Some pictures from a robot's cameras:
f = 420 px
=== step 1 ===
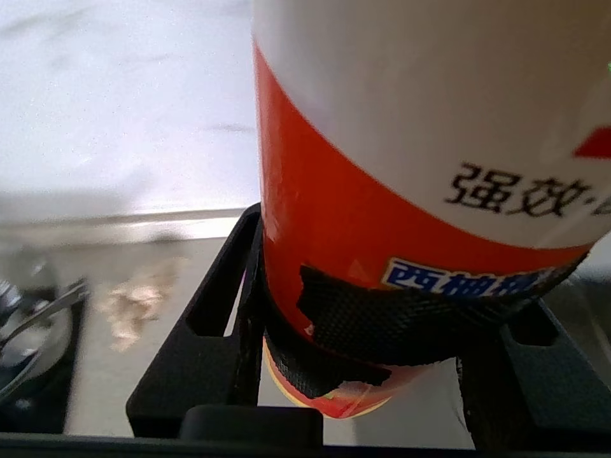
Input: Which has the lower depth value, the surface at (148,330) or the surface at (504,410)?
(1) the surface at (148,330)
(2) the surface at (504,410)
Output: (2) the surface at (504,410)
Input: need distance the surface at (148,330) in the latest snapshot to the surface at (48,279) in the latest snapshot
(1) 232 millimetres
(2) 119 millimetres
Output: (2) 119 millimetres
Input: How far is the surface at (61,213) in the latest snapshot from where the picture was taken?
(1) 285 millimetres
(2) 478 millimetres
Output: (2) 478 millimetres
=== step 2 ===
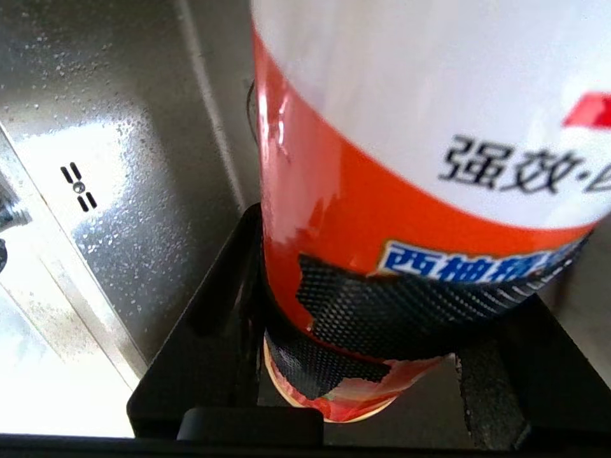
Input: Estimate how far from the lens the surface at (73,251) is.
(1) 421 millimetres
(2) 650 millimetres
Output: (1) 421 millimetres
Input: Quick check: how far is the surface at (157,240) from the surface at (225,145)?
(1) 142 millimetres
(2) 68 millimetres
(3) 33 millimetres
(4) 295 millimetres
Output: (1) 142 millimetres
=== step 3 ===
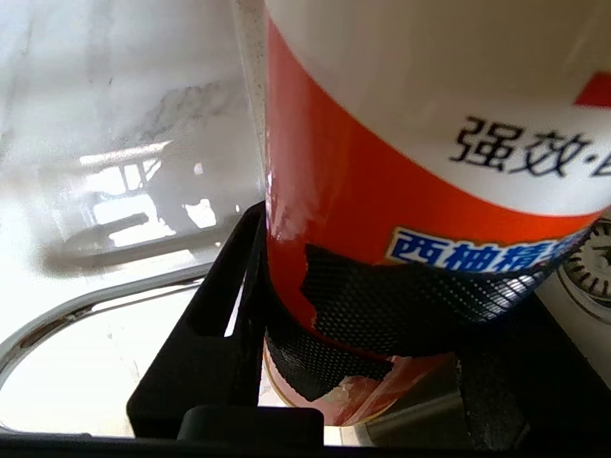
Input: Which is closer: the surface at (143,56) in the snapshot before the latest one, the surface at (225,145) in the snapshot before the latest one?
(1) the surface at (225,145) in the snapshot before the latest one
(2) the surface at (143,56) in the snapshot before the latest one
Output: (2) the surface at (143,56) in the snapshot before the latest one
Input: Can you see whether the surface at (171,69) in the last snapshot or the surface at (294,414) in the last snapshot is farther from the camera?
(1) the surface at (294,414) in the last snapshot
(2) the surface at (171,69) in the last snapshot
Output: (2) the surface at (171,69) in the last snapshot
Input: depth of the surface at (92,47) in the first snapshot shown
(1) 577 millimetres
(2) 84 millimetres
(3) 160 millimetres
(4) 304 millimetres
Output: (4) 304 millimetres
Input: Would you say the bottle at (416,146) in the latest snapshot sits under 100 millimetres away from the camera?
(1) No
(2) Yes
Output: (2) Yes
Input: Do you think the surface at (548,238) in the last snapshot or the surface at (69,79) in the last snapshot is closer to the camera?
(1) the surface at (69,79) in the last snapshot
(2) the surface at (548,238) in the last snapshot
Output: (2) the surface at (548,238) in the last snapshot
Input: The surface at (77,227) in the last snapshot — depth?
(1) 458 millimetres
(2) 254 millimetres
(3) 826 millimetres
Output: (1) 458 millimetres
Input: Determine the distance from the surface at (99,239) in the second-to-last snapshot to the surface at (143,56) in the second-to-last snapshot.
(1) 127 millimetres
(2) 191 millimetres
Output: (2) 191 millimetres
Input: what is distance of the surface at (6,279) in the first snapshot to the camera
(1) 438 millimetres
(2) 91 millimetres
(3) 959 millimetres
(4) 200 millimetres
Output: (1) 438 millimetres
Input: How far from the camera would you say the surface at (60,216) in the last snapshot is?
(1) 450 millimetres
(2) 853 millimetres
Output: (1) 450 millimetres
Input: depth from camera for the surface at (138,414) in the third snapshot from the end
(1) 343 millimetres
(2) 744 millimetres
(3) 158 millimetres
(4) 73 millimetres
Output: (4) 73 millimetres
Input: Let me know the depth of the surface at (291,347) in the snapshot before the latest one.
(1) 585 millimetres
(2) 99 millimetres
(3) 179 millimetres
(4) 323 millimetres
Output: (2) 99 millimetres
